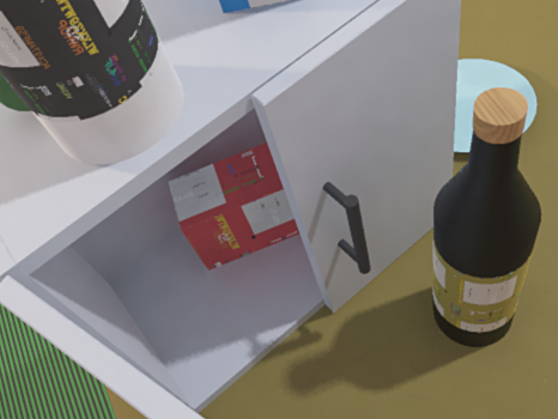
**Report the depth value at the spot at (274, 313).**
roughly 61.9 cm

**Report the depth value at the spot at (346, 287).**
roughly 59.8 cm

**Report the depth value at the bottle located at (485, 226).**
roughly 40.6 cm

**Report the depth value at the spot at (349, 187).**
roughly 48.0 cm

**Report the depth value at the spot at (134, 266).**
roughly 69.0 cm

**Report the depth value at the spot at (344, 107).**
roughly 40.9 cm

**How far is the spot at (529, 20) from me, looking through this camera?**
roughly 78.8 cm

